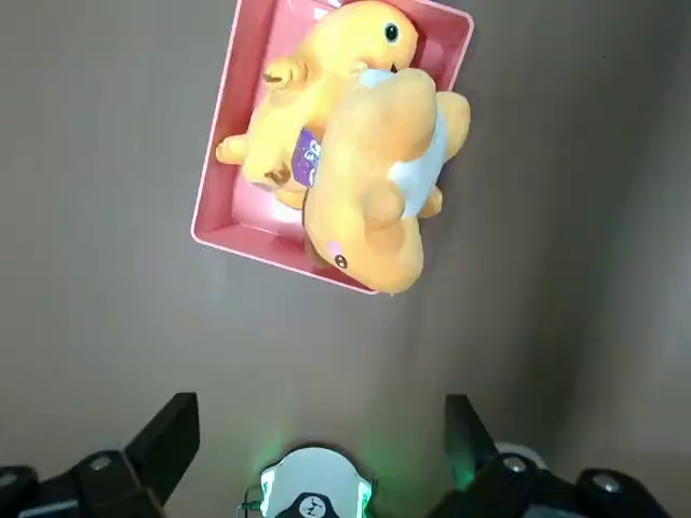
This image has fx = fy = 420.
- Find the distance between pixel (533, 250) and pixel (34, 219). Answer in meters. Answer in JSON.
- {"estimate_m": 0.722}
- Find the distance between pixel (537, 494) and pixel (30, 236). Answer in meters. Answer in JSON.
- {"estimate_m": 0.736}
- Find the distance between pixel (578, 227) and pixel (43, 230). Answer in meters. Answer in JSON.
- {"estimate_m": 0.767}
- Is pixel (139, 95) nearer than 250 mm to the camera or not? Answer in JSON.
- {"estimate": false}
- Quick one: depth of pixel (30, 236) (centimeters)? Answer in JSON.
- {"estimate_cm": 61.3}
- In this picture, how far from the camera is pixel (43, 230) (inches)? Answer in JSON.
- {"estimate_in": 24.0}
